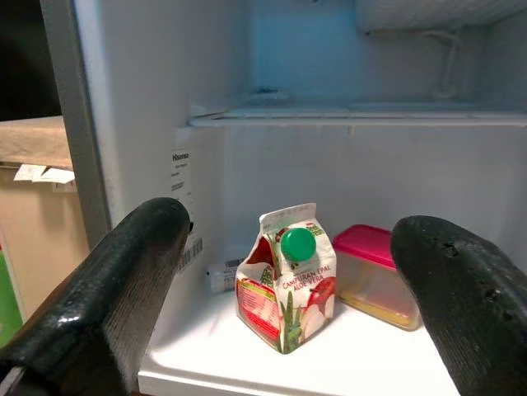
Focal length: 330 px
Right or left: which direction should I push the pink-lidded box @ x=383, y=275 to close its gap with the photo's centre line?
left
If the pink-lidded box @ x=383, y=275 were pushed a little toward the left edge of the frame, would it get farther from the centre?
no
